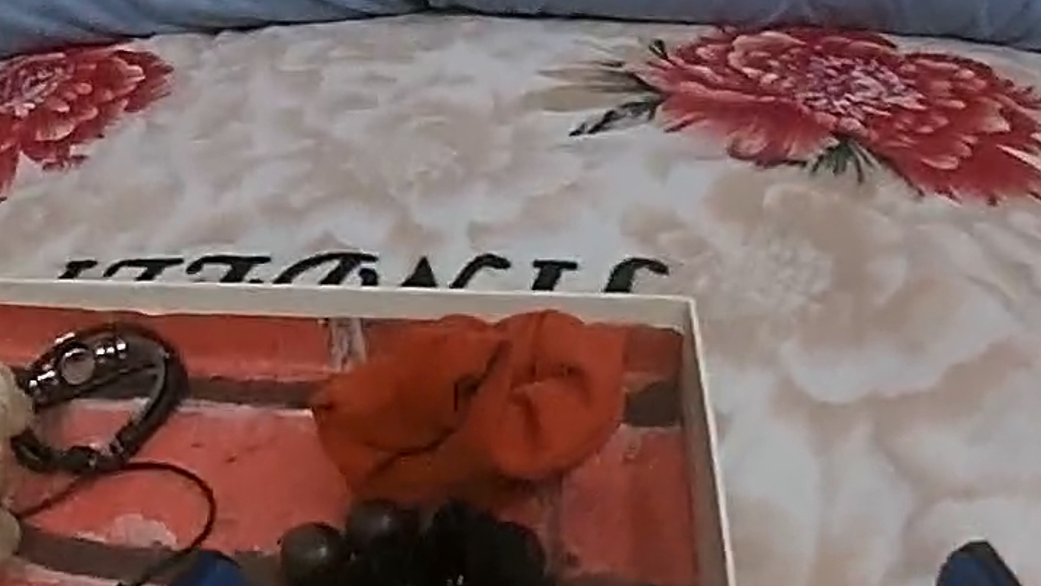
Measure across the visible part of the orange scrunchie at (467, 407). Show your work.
Real size ~ 8.8 cm
Edges: (316, 418), (621, 400)
Apparent size = sqrt((621 - 316)**2 + (418 - 400)**2) = 306 px
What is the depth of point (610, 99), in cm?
52.0
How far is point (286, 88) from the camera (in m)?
0.54
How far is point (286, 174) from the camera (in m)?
0.44
